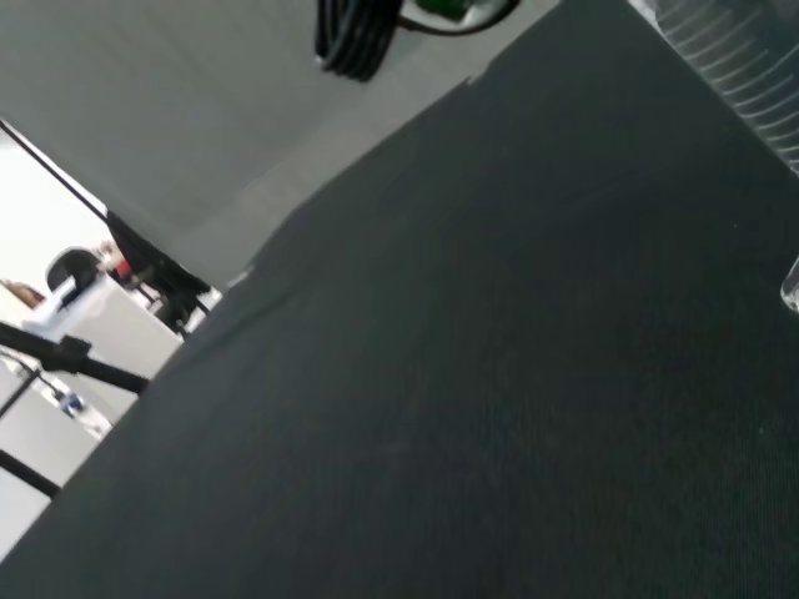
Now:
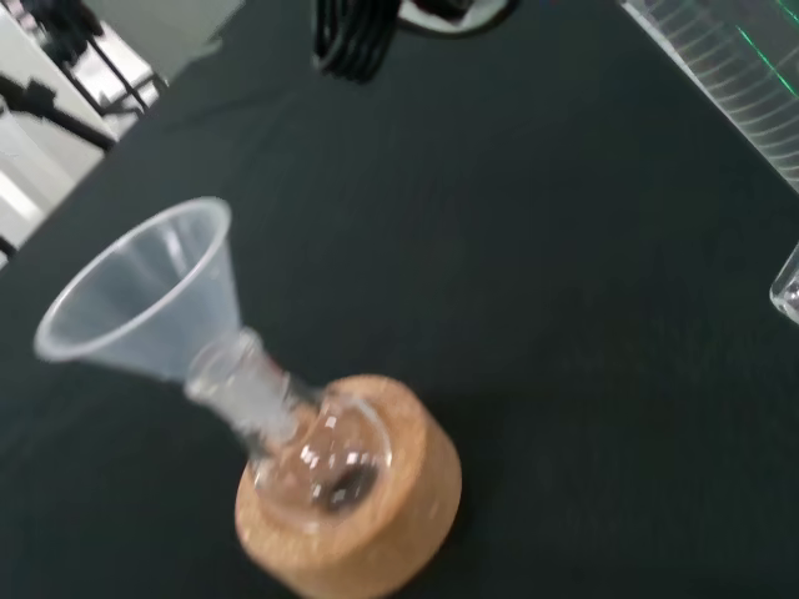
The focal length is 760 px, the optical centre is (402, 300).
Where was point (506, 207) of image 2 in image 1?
[466, 373]
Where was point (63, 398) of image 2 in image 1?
out of view
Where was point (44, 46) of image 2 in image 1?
[157, 312]
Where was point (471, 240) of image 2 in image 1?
[425, 422]
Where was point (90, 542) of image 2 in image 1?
out of view
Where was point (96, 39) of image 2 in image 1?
[200, 295]
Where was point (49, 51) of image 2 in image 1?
[161, 315]
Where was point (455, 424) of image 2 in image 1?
out of view
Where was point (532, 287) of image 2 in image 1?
[485, 474]
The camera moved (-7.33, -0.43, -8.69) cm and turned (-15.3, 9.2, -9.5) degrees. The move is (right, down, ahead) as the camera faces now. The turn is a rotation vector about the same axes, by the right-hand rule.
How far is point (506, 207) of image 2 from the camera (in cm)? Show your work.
In image 1: (466, 373)
Lens distortion: small
Without the rotation = (466, 373) rotated by (15.3, -9.2, 9.5) degrees = (348, 168)
Parallax in x = 348 - 506 = -158 px
Pixels from centre = 348 - 402 = -54 px
Depth = (focal length * move right - pixels from centre * move ahead) / parallax = (760 * (-7.33) - (-54) * (-8.69)) / (-158) = (-5570.8 - 469.26) / (-158) = -6040.06 / (-158) = 38.2 cm
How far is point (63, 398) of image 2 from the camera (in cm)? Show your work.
In image 1: out of view, so can't triangulate
Estimated depth: about 46.3 cm
